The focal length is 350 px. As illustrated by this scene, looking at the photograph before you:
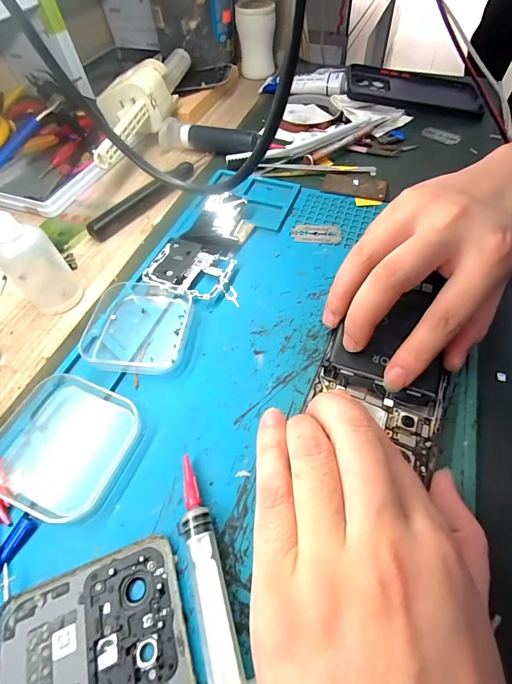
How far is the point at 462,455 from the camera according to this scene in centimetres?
19.2

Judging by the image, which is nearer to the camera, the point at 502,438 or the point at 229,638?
the point at 229,638

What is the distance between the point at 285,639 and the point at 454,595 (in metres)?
0.054

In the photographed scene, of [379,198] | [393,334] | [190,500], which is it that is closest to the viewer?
[190,500]

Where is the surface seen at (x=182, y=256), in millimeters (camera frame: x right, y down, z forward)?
(-58, -70, 274)

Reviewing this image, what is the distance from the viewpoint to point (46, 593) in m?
0.170

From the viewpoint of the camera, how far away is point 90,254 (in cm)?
29.8

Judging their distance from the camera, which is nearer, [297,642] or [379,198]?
[297,642]

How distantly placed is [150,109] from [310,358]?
0.312 m

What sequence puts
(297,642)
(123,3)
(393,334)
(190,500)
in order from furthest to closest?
(123,3) → (393,334) → (190,500) → (297,642)

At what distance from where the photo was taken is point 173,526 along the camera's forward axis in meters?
0.188

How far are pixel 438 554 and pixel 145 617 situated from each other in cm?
12.4

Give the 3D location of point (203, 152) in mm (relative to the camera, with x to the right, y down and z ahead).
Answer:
(-58, -211, 362)

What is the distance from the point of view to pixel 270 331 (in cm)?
24.1

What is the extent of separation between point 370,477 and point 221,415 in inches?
3.97

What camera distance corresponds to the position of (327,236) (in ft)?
0.927

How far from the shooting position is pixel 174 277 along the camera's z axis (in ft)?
0.865

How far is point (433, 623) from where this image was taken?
0.373 feet

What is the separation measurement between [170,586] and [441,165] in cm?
40.5

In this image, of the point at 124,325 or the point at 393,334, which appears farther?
the point at 124,325

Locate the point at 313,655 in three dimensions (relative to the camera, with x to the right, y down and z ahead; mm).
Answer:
(17, 91, 117)

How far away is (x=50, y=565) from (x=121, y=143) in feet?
0.673

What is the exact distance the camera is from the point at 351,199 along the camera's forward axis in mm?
303
